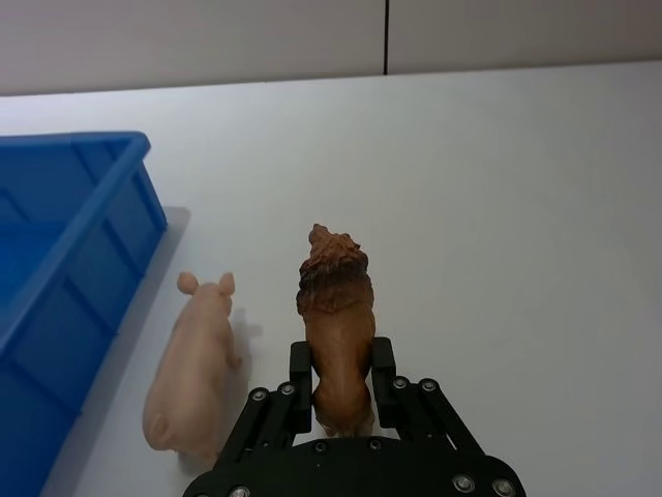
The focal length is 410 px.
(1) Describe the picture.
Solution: A black gripper is positioned around a brown toy lion on a white surface, with a pink toy pig and a blue bin to the left.
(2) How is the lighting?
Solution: Soft and somewhat dim
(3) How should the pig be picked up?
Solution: Grip gently across its body
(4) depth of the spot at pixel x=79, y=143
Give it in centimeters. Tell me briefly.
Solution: Approximately 28 cm.
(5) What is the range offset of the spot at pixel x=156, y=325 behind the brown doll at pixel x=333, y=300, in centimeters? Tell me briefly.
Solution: Approximately 9 cm.
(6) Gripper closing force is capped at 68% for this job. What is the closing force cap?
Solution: 68%
